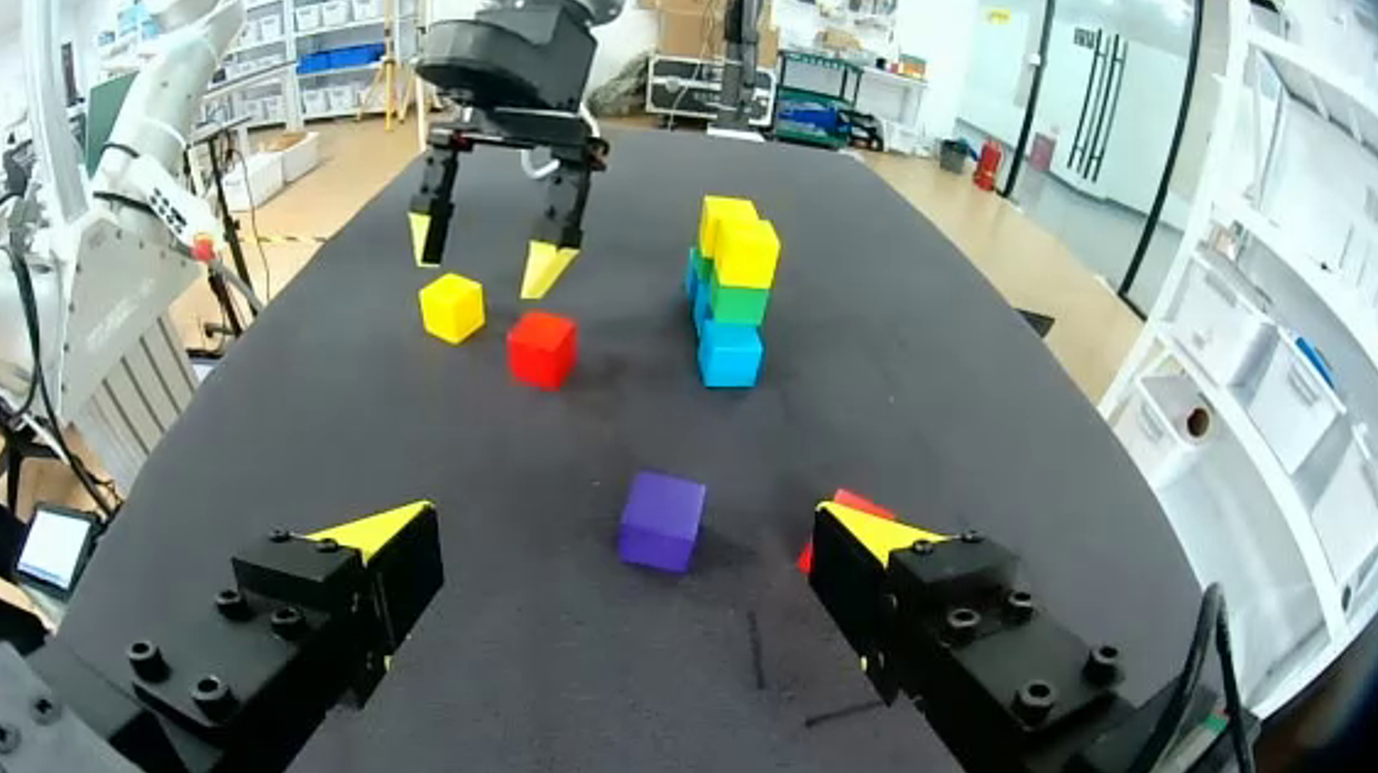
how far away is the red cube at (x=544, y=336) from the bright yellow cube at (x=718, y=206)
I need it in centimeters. Estimated: 13.0 centimeters.
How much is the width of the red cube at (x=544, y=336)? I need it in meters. The red cube at (x=544, y=336): about 0.037 meters.
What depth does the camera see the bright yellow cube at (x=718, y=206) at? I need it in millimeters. Roughly 308 millimeters.
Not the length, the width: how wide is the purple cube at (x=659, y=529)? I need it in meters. 0.029 meters, roughly.
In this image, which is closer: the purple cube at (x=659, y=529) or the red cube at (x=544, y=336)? I'd say the purple cube.
